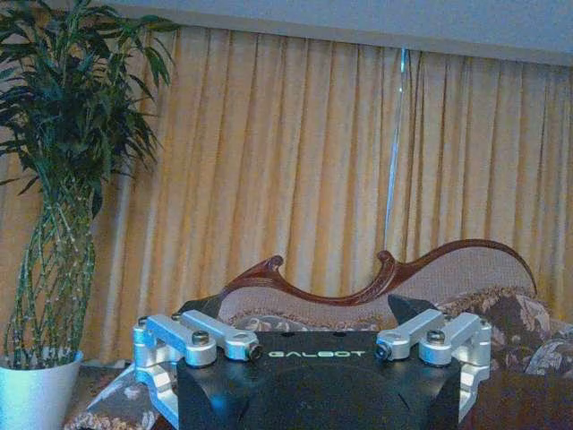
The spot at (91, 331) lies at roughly 2.23 meters from the camera.
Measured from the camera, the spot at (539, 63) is 2.39 meters away.
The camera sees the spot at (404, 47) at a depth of 2.36 meters.
